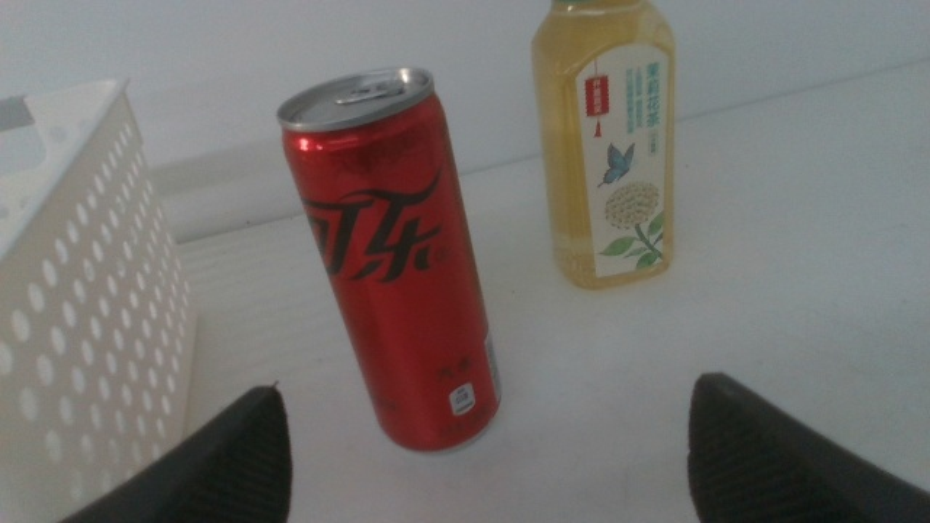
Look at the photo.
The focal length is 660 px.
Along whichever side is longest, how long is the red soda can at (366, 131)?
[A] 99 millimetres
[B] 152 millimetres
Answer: B
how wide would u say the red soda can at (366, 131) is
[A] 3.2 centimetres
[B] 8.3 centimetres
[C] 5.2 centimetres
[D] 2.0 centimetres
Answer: C
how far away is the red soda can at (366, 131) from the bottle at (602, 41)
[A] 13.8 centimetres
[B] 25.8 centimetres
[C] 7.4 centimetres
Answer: A
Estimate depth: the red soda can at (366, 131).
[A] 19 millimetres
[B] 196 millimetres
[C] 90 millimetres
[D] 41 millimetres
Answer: B
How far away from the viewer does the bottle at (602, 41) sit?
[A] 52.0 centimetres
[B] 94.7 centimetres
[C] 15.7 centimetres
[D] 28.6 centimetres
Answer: D
